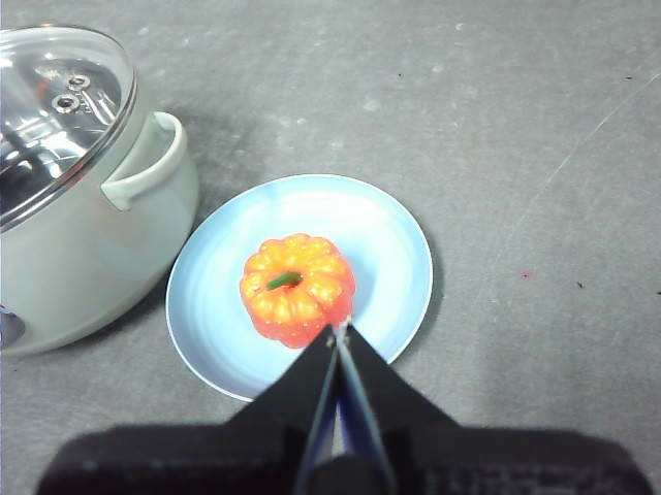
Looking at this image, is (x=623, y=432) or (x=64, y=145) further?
(x=64, y=145)

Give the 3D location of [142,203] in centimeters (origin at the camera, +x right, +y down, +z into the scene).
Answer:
(-13.2, -2.8, 31.4)

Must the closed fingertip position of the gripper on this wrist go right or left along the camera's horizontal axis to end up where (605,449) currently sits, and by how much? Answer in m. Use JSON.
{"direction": "right", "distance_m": 0.032}

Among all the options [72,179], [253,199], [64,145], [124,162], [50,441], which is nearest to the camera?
[72,179]

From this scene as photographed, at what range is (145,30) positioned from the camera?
64.2 cm

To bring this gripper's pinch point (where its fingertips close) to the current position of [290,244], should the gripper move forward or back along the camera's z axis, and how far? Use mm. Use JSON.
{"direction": "forward", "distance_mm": 188}

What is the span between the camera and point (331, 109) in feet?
1.612

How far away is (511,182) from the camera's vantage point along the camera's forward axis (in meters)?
0.402

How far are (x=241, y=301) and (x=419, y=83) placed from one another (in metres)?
0.301

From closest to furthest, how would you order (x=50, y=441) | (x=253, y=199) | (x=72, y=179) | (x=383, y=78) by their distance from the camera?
(x=72, y=179) < (x=50, y=441) < (x=253, y=199) < (x=383, y=78)

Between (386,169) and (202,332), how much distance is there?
0.708 ft

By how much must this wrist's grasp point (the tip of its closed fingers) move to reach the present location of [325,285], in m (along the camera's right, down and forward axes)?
(-0.008, 0.000, 0.169)

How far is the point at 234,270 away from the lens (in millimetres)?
382

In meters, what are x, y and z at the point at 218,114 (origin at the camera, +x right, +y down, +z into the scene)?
(-0.132, -0.144, 0.511)

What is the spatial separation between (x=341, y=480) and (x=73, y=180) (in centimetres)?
27.2

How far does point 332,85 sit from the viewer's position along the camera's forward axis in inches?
20.27

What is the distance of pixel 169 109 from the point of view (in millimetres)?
527

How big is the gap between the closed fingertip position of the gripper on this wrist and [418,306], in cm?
20.1

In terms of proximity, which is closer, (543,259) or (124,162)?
(124,162)

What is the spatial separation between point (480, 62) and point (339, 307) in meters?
0.343

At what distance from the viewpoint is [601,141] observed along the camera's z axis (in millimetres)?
413

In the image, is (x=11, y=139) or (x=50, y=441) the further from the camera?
(x=11, y=139)

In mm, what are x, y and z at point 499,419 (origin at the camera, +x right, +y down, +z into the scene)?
(101, 109, 295)

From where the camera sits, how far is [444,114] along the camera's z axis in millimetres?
462

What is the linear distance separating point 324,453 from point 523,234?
309 millimetres

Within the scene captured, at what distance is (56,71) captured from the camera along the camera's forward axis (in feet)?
1.286

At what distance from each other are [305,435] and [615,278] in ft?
1.092
